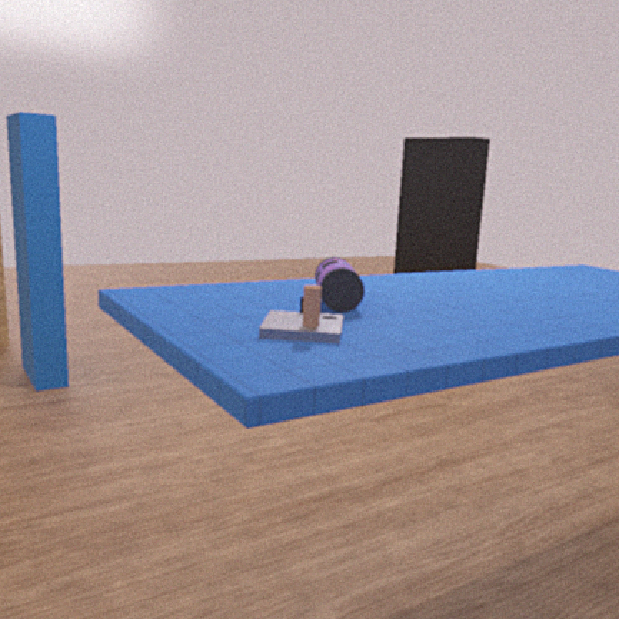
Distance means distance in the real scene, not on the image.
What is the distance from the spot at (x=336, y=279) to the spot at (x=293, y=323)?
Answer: About 14.6 cm
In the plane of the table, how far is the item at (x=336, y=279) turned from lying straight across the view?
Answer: About 87°
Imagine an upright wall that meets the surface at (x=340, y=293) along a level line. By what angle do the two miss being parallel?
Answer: About 0°
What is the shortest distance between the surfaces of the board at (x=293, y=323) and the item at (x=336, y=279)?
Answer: About 6.6 cm
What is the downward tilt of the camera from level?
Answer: About 12°
